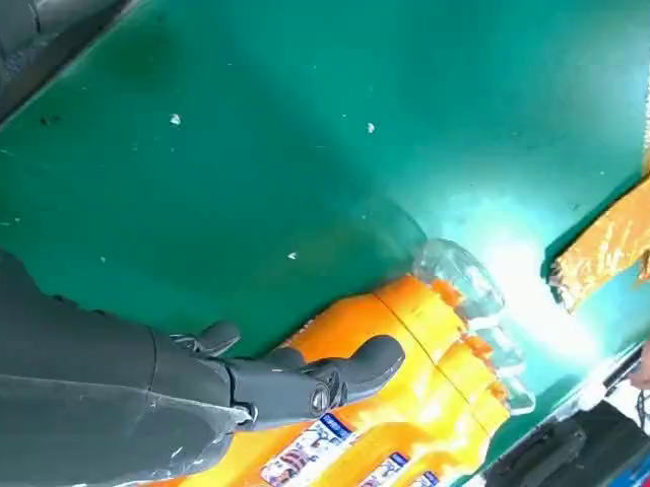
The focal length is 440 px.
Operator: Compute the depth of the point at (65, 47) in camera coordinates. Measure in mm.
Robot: ~130 millimeters
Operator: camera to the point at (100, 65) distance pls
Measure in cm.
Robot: ~13.7 centimeters
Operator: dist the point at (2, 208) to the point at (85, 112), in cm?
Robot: ~4.6 centimeters
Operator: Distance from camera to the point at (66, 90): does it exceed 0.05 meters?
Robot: Yes
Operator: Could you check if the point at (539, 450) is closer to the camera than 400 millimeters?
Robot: No
